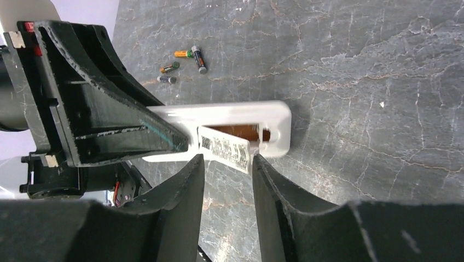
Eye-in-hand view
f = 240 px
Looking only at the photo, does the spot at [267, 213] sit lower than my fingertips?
yes
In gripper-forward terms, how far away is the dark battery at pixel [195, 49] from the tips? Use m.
0.202 m
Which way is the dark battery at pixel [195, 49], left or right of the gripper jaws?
left
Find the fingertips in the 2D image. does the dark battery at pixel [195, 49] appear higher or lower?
higher
